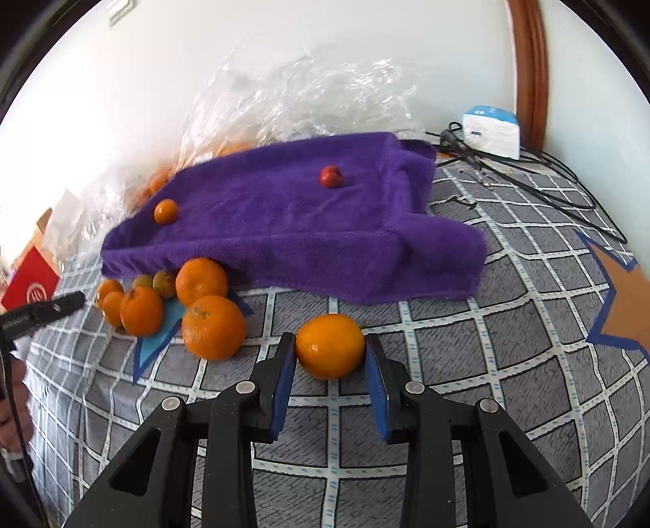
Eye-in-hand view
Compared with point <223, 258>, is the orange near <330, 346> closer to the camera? yep
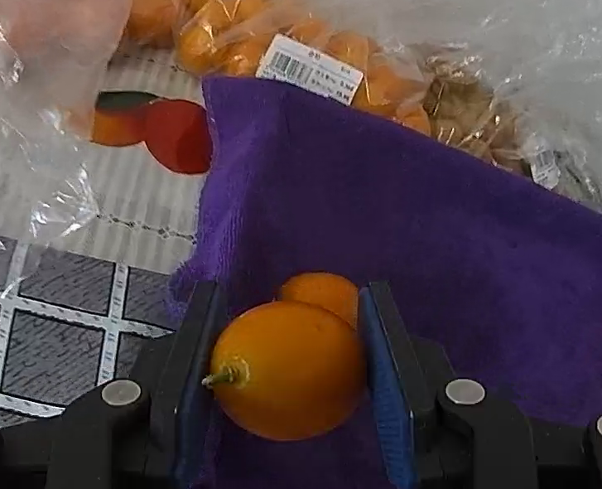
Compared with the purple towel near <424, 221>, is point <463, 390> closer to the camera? yep
